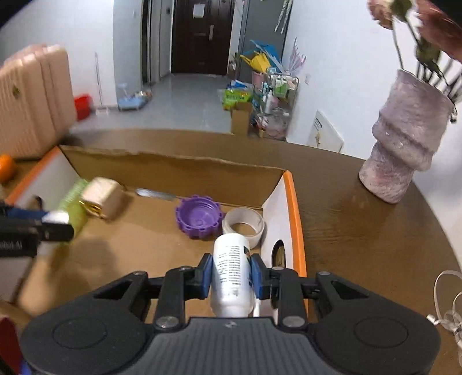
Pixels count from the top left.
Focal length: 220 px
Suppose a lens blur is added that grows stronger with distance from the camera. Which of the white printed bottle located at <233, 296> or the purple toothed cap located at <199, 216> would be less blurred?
the white printed bottle
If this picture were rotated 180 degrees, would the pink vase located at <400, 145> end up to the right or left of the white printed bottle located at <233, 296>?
left
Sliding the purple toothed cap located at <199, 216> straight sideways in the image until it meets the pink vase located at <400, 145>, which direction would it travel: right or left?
right
